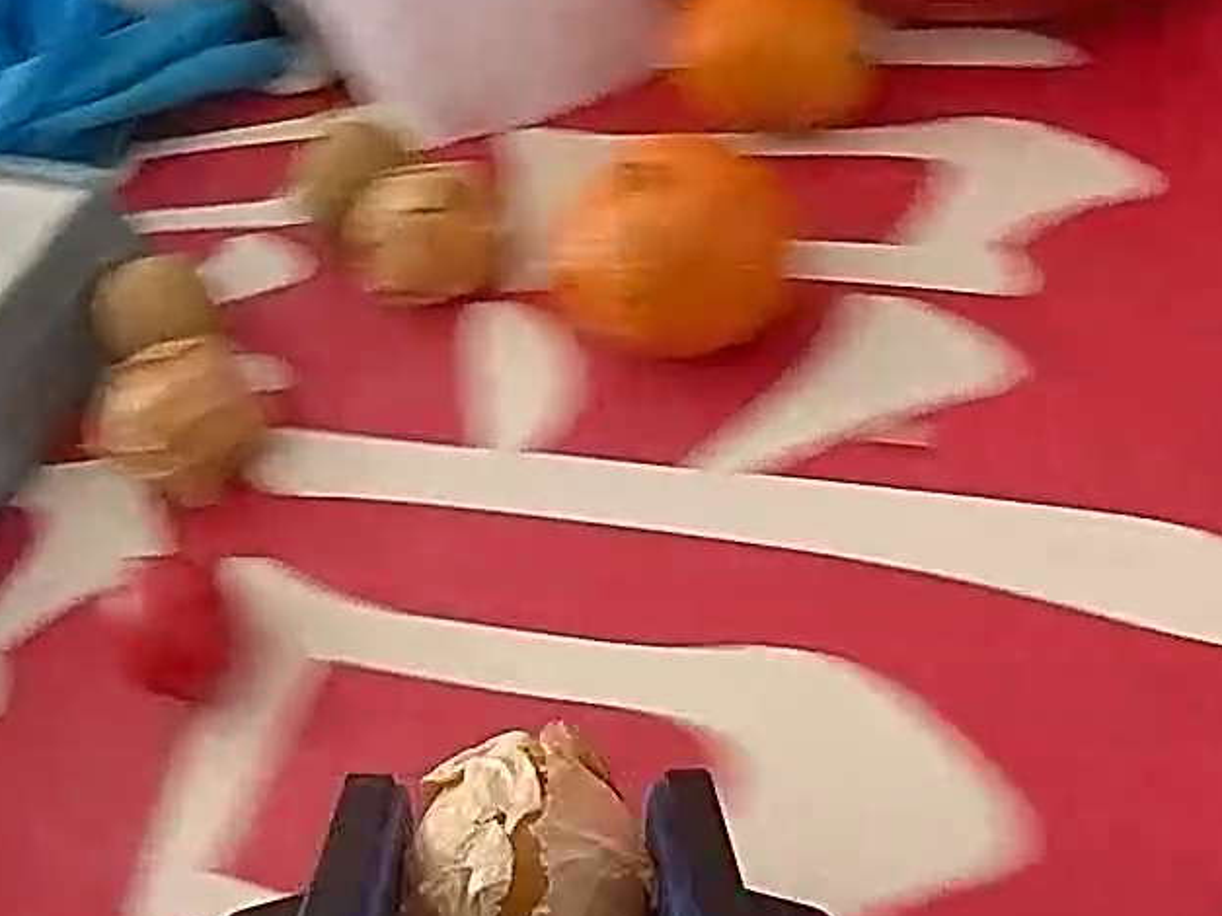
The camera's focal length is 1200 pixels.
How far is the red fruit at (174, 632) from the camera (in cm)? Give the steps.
True span: about 2.3 cm
Edge pixels: (148, 559), (199, 701)
Span in pixels = sqrt((199 - 148)^2 + (701 - 559)^2) = 151 px
Distance from the camera = focal length * true span / span in pixels = 1200 * 2.3 / 151 = 18.3 cm
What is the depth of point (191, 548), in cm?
20.9
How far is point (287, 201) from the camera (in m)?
0.267
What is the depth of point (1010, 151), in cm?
19.8
